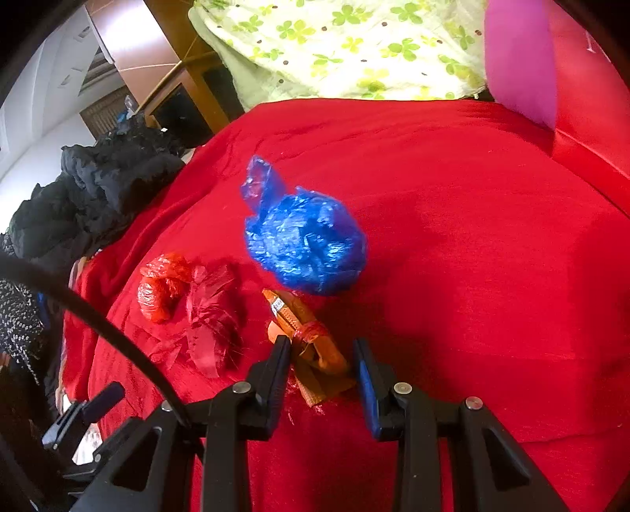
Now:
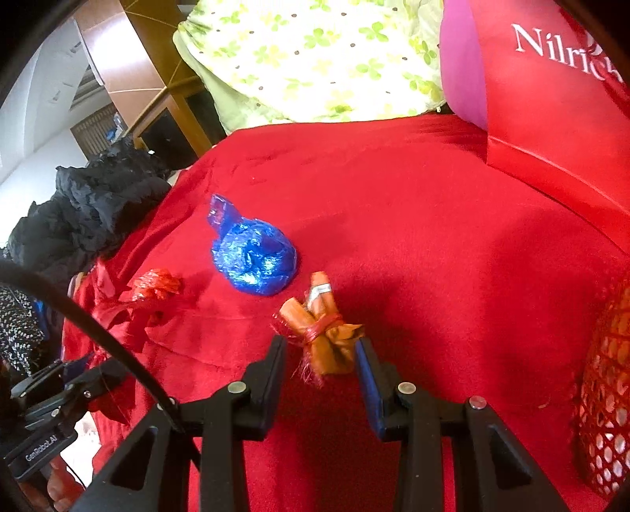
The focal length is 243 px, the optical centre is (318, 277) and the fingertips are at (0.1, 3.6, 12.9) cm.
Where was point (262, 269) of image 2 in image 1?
[324, 260]
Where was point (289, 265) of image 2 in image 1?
[359, 255]
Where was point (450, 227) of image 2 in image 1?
[527, 222]
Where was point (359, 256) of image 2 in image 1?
[445, 248]
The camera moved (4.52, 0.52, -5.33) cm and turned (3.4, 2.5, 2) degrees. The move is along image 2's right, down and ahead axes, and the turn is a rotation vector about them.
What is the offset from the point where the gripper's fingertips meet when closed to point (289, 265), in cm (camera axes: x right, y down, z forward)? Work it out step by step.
In image 1: (359, 255)
Lens distortion: small
Corrected for the turn = (359, 255) rotated by (-3.4, -2.5, -2) degrees = (348, 268)
Parallax in x = 348 - 289 = 59 px
Pixels from centre = 348 - 318 = 30 px
Depth = (focal length * move right - pixels from centre * move ahead) / parallax = (243 * 4.52 - 30 * (-5.33)) / 59 = (1098.36 - (-159.9)) / 59 = 1258.26 / 59 = 21.3 cm
Right of the camera = (x - centre x) * depth / focal length = (289 - 318) * 21.3 / 243 = -2.5 cm
Down from the camera = (y - centre y) * depth / focal length = (265 - 277) * 21.3 / 243 = -1.1 cm
Offset = (right, down, depth) - fingertips = (-2.5, -1.1, 21.3) - (0.1, 3.6, 12.9) = (-2.6, -4.7, 8.4) cm
Between the fingers? no
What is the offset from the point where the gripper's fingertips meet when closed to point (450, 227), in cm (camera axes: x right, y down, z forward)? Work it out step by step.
In image 1: (527, 222)
Lens distortion: too large to triangulate
Depth: about 19.3 cm
Right of the camera: about 11.9 cm
Down from the camera: about -4.6 cm
Offset = (right, down, depth) - fingertips = (11.9, -4.6, 19.3) - (0.1, 3.6, 12.9) = (11.8, -8.2, 6.4) cm
Between the fingers? no
